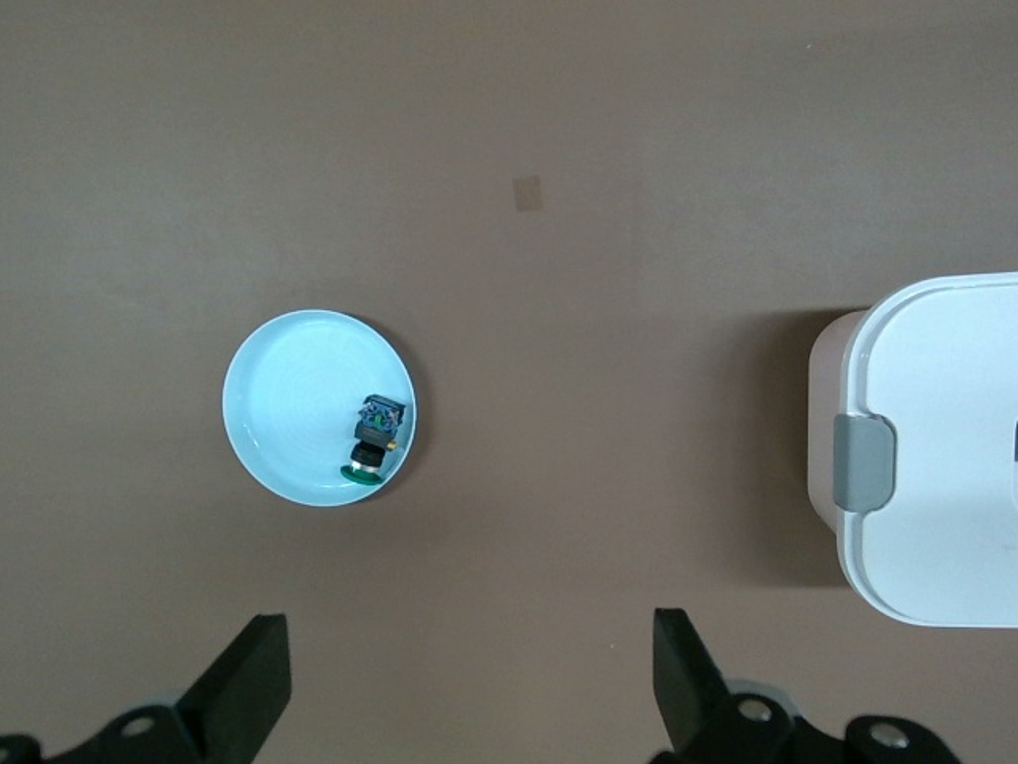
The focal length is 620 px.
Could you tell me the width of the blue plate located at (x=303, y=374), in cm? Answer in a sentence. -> Edge to edge, the blue plate located at (x=303, y=374) spans 18.2 centimetres.
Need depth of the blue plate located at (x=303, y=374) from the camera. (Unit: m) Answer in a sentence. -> The distance from the camera to the blue plate located at (x=303, y=374) is 0.582 metres.
